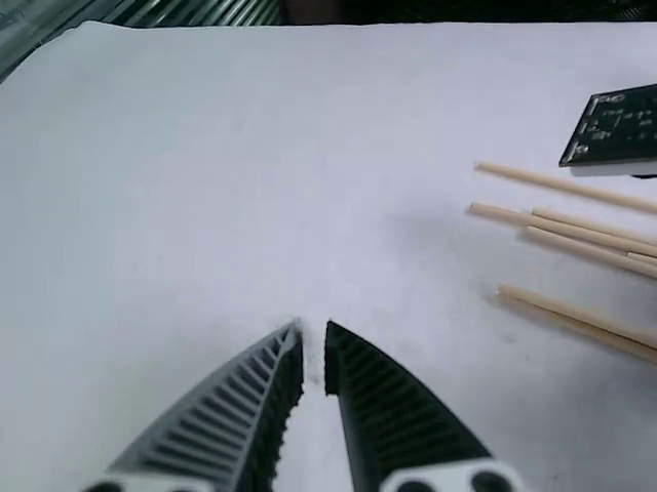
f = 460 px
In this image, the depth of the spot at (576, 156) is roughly 18 centimeters.
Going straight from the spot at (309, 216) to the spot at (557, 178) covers 15 centimeters.
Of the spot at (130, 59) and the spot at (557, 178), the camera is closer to the spot at (557, 178).
